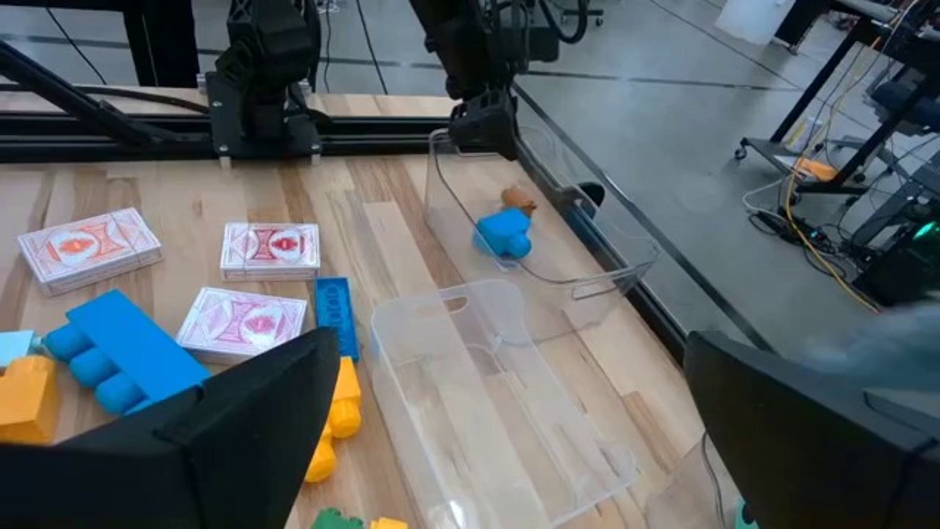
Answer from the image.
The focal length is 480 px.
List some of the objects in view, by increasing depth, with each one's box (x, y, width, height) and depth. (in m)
blue toy block: [46, 291, 164, 123]; 0.355 m
playing card box: [176, 288, 131, 76]; 0.404 m
clear plastic container: [370, 281, 266, 248]; 0.412 m
playing card box: [18, 207, 144, 88]; 0.418 m
clear plastic container: [424, 131, 234, 211]; 0.431 m
blue toy block: [314, 278, 46, 83]; 0.450 m
playing card box: [220, 222, 100, 60]; 0.474 m
blue toy block: [477, 207, 55, 52]; 0.563 m
brown toy: [501, 185, 37, 32]; 0.628 m

